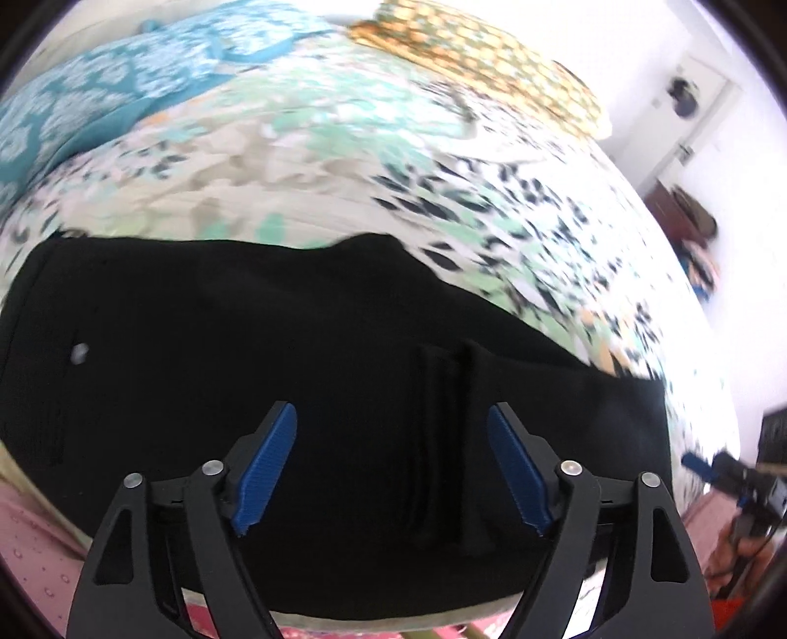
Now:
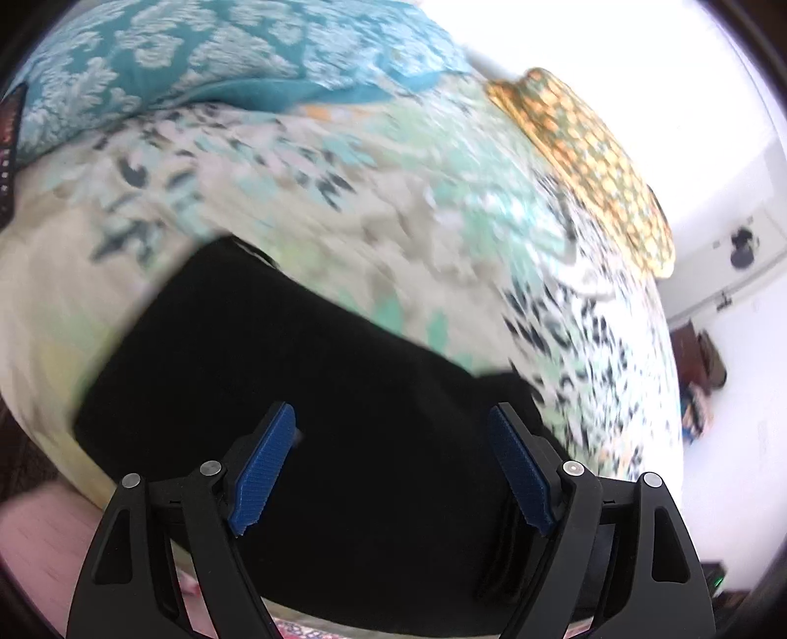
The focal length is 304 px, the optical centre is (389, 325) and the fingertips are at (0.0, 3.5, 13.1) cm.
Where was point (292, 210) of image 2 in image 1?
[127, 197]
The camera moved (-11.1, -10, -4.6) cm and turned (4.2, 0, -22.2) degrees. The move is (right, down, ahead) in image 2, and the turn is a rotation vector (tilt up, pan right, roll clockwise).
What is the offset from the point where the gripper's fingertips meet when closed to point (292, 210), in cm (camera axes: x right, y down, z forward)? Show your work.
In image 1: (127, 197)
Lens distortion: too large to triangulate
Estimated depth ~ 26.0 cm
Right of the camera ~ -9.1 cm
Down from the camera ~ -10.7 cm
From the fingertips = (right, down, depth) - fingertips = (-9.1, -10.7, 26.0) - (0.0, 3.5, 13.1) = (-9.1, -14.2, 12.9) cm
Between the fingers? no
